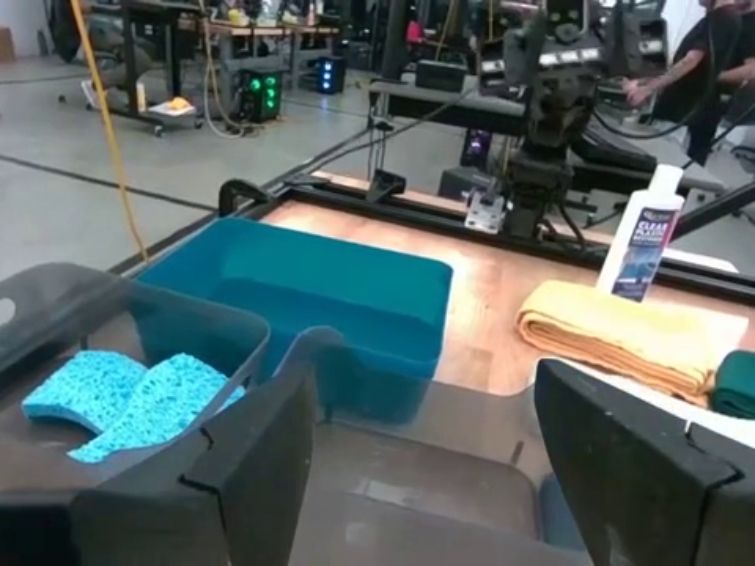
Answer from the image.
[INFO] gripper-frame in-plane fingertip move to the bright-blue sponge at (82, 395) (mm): left: 211; down: 132
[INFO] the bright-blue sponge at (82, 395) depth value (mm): 346
